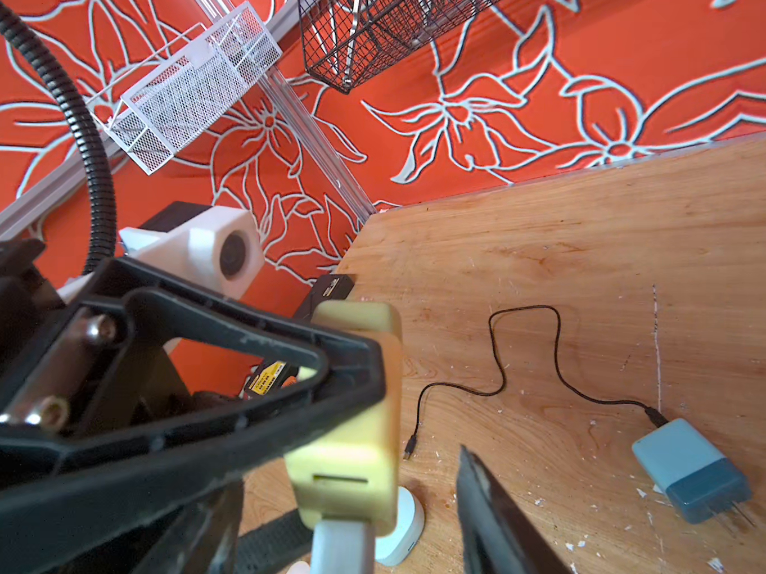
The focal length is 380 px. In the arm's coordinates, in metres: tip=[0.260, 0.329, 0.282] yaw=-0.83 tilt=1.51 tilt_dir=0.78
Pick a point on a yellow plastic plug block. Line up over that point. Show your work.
Yellow plastic plug block: at (354, 448)
Going straight down, the gripper lands at: (354, 476)
Offset right in the image ~ 0.003 m
Offset up in the image ~ 0.004 m
Image right, in the arm's axes = (cos(yaw), sin(yaw)) = (cos(-0.83), sin(-0.83)) = (0.675, -0.738)
Image up, in the arm's axes = (-sin(yaw), cos(yaw)) = (0.738, 0.675)
Move = offset right * image right + offset up * image up = 0.003 * (0.675, -0.738) + 0.004 * (0.738, 0.675) = (0.005, 0.000) m
New position = tip + move = (0.260, 0.329) + (0.005, 0.000) = (0.265, 0.329) m
Distance to move = sqrt(0.005**2 + 0.000**2) = 0.005 m
Lined up before the move (within 0.02 m)? 0.005 < 0.02, so yes
